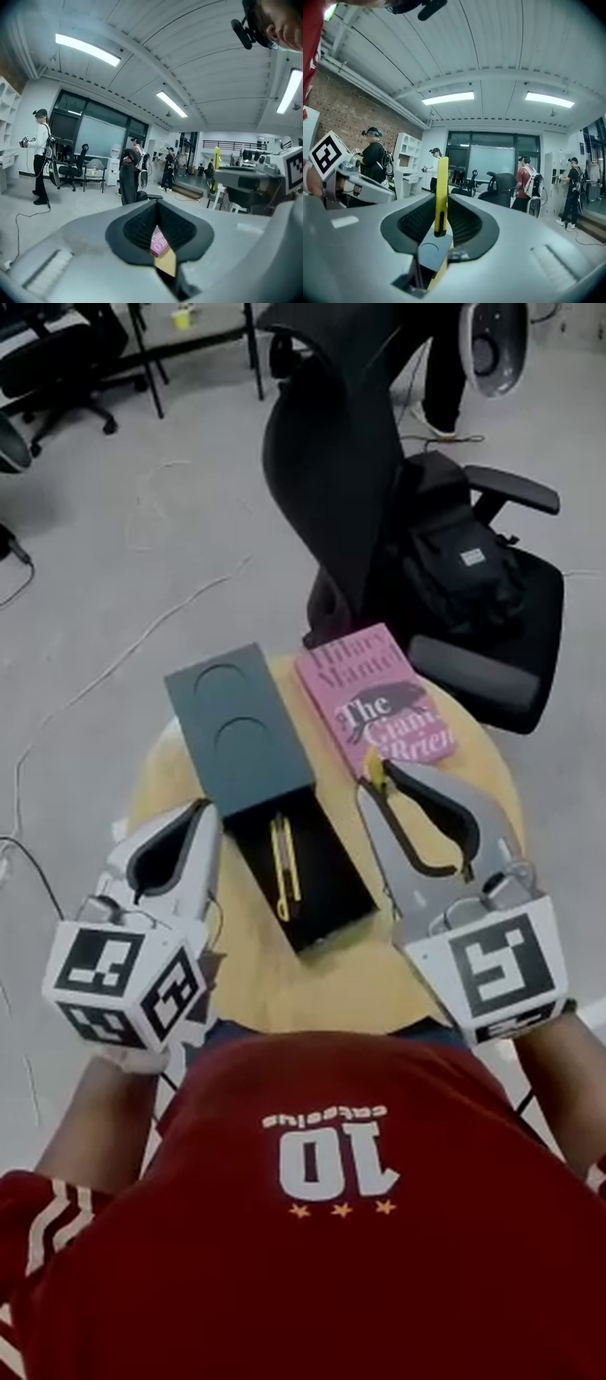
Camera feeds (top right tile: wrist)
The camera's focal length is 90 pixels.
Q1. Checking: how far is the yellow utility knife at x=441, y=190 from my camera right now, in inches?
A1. about 4 inches

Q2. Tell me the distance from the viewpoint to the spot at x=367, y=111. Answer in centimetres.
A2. about 144 centimetres

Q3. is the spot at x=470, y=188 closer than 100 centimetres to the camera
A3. no

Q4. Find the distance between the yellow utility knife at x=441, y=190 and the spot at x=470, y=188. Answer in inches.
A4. about 102 inches

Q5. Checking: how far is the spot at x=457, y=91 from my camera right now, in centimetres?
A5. about 188 centimetres

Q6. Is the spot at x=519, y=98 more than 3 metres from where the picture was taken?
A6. no

